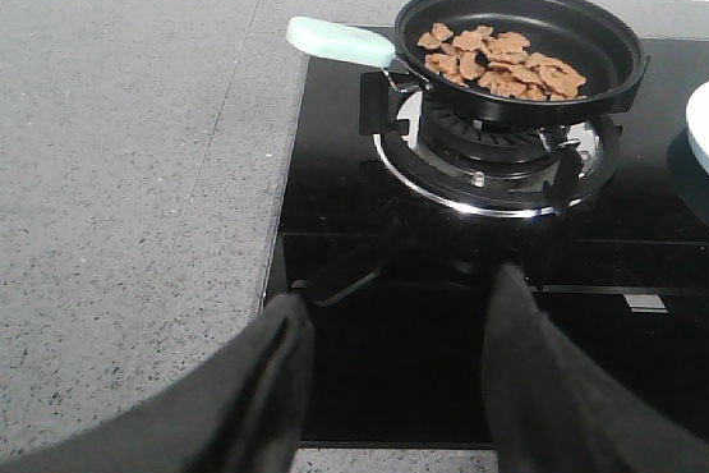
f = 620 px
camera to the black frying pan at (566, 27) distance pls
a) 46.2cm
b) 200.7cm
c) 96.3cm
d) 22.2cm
a)
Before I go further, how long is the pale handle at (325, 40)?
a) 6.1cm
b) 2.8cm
a)
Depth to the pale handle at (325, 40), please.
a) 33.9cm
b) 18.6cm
a)
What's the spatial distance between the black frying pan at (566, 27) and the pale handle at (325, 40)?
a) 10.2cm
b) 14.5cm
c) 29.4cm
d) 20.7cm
d)
